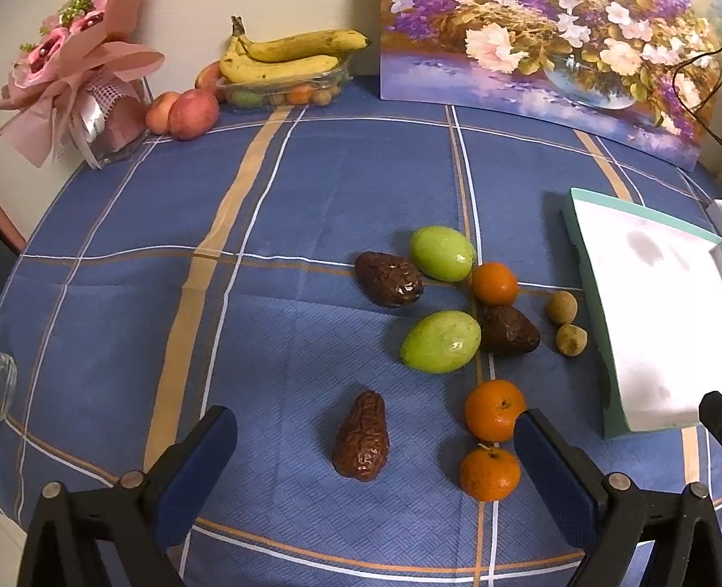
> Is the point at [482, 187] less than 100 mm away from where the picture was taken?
No.
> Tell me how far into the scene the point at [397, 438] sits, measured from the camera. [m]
About 0.19 m.
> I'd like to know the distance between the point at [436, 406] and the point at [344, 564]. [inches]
About 5 in.
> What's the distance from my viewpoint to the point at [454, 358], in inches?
About 8 in.
